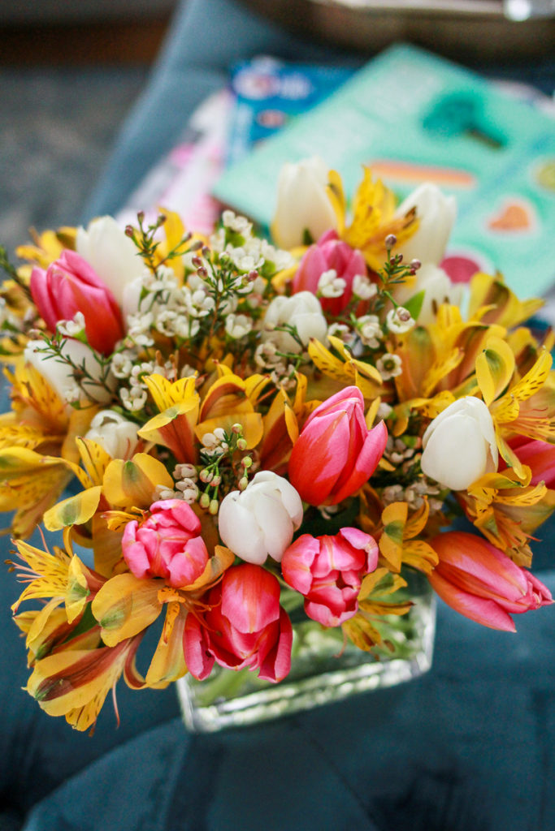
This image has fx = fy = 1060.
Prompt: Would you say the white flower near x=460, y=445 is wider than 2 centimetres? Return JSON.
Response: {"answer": true}

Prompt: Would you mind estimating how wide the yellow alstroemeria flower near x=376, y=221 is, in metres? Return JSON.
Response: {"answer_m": 0.051}

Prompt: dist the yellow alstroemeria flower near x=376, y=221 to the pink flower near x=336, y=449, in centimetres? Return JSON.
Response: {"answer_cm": 14.0}

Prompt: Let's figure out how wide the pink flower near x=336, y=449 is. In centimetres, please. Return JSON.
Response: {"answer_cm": 3.4}

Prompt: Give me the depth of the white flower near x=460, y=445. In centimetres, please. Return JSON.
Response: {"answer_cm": 44.1}

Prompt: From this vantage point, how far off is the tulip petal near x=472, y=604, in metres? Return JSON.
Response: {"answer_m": 0.464}

